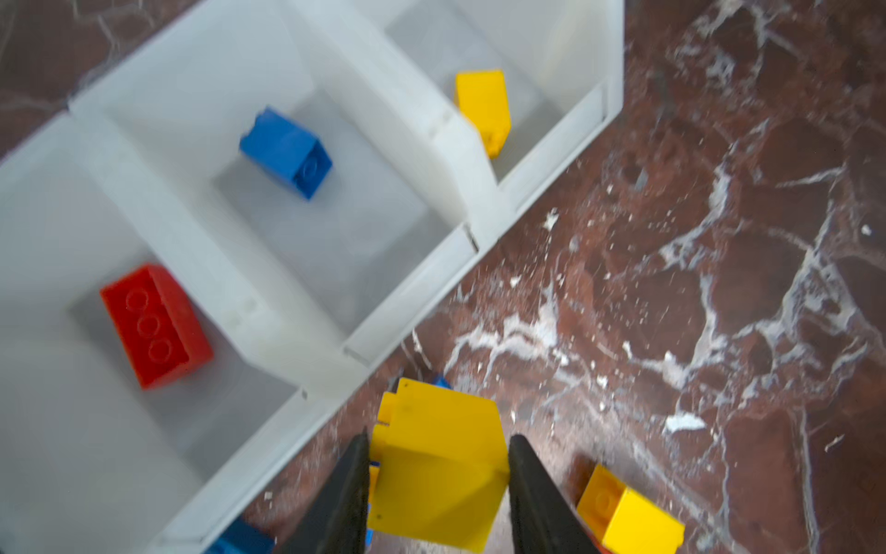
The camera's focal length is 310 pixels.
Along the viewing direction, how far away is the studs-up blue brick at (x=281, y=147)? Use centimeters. 19.2 cm
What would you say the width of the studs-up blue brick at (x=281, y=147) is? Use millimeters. 33 mm
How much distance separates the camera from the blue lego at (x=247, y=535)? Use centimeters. 18.9 cm
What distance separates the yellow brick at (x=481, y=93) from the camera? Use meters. 0.202 m
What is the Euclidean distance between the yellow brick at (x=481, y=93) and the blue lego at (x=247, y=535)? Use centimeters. 29.5 cm
